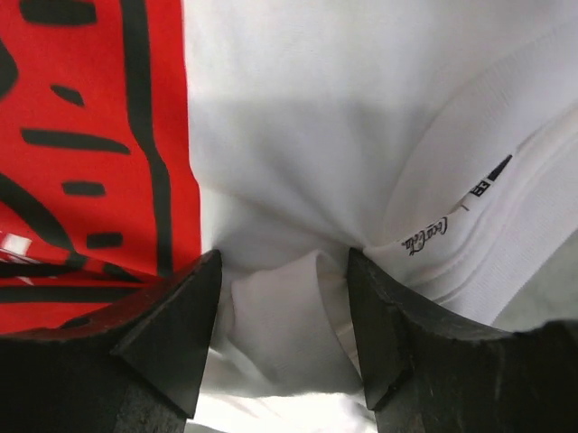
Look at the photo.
finger-to-white cloth seen at (348, 121) gap:
0.063 metres
